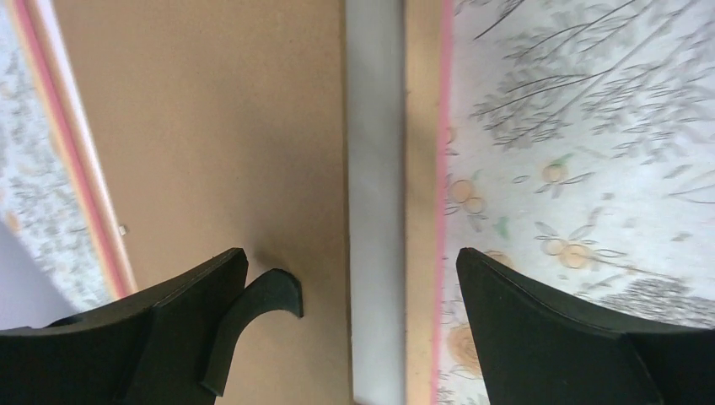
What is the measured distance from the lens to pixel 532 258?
17.9 cm

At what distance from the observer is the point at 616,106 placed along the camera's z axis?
0.466ft

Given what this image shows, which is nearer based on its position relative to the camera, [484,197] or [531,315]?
[531,315]

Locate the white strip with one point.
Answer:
[375,169]

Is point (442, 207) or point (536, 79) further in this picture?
point (442, 207)

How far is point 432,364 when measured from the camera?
0.233m

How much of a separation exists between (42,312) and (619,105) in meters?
0.677

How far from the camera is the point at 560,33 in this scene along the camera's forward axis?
0.142 m

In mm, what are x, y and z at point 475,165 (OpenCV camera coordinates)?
(56, -20, 176)

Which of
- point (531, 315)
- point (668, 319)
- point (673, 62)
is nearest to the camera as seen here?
point (531, 315)

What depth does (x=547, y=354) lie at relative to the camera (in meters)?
0.079

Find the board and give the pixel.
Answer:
[211, 126]

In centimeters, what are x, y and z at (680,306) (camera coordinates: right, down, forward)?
(14.0, 4.4, 15.7)

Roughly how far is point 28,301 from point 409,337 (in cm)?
56.1

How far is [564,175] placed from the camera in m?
0.159

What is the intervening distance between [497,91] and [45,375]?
0.555 ft

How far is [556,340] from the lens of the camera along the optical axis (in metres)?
0.076

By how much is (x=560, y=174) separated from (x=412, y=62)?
0.276 feet

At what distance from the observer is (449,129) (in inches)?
6.88
